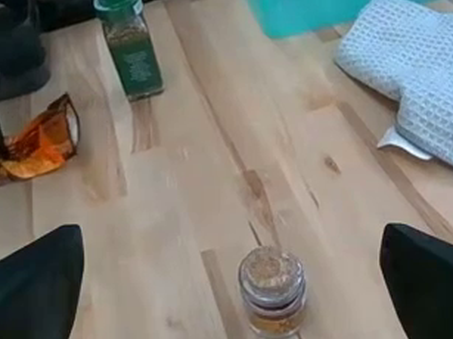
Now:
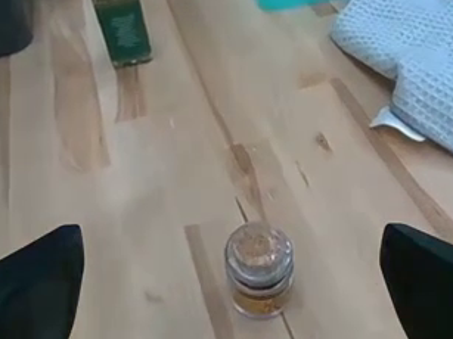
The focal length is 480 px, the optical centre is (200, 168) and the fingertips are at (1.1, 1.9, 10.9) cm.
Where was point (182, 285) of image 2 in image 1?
[200, 309]
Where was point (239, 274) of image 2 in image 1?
[253, 296]
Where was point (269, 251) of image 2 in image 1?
[280, 272]
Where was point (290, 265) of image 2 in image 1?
[301, 285]
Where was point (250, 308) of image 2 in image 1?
[265, 329]
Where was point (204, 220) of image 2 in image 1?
[219, 245]
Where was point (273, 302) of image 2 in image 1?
[288, 323]
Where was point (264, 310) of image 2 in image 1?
[280, 330]
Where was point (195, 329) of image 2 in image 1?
out of view
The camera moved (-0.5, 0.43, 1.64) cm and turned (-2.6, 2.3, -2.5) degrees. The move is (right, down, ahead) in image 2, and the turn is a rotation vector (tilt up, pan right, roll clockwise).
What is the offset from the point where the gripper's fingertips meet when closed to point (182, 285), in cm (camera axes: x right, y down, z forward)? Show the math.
Match in image 1: (200, 309)
Lens distortion: small
Without the rotation = (200, 309) rotated by (2.6, -2.3, 2.5) degrees = (175, 285)
Disparity in x = 175 - 182 = -7 px, too small to triangulate
Estimated depth ~ 32.6 cm
Right of the camera = (x - centre x) * depth / focal length = (182 - 200) * 32.6 / 480 = -1.2 cm
Down from the camera = (y - centre y) * depth / focal length = (285 - 168) * 32.6 / 480 = 7.9 cm
From the fingertips = (right, down, depth) - fingertips = (-1.2, 7.9, 32.6) - (1.1, 1.9, 10.9) = (-2.3, 6.0, 21.7) cm
Between the fingers? no
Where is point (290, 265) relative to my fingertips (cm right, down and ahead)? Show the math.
Match in image 1: (301, 285)
Lens distortion: small, but the parallax is too slight for a reliable depth
Estimated depth ~ 27.3 cm
Right of the camera = (x - centre x) * depth / focal length = (290 - 200) * 27.3 / 480 = 5.1 cm
Down from the camera = (y - centre y) * depth / focal length = (265 - 168) * 27.3 / 480 = 5.5 cm
From the fingertips = (right, down, depth) - fingertips = (5.1, 5.5, 27.3) - (1.1, 1.9, 10.9) = (4.0, 3.6, 16.4) cm
Between the fingers? no
